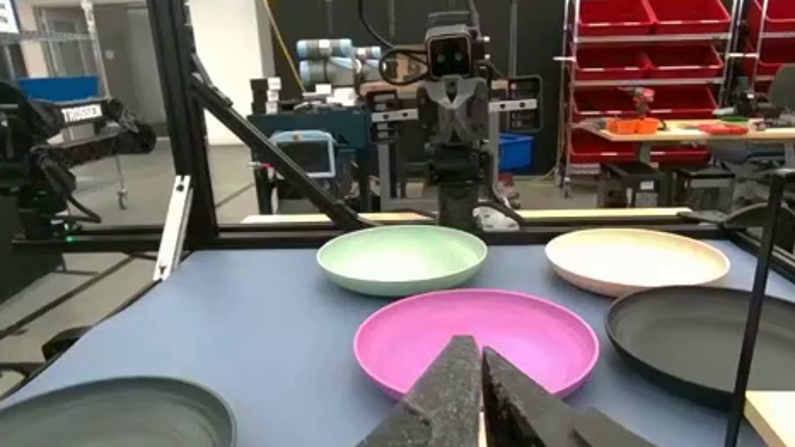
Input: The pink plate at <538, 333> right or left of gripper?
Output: Right
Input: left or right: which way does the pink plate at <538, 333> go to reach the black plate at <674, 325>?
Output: Right
